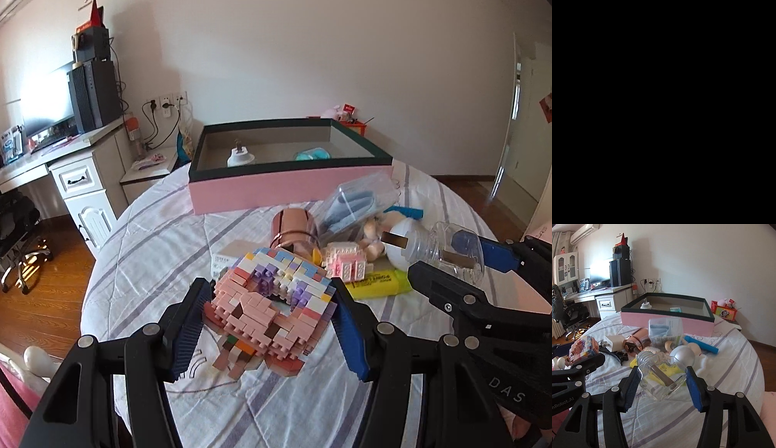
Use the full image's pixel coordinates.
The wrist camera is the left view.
(1) Between the rose-gold cup near x=295, y=225 and point x=179, y=341, what's the distance, in cm? Roughly is fine.
Solution: About 16 centimetres
(2) camera to the rose-gold cup near x=295, y=225 distance pls
I need it in cm. Roughly is fine.
Solution: About 21 centimetres
(3) Please tell me the depth of point x=397, y=249 as seen from the camera. I need it in cm. Roughly is fine.
Solution: About 18 centimetres
(4) i need the depth for point x=252, y=25
I need it in cm. Roughly is fine.
Solution: About 101 centimetres
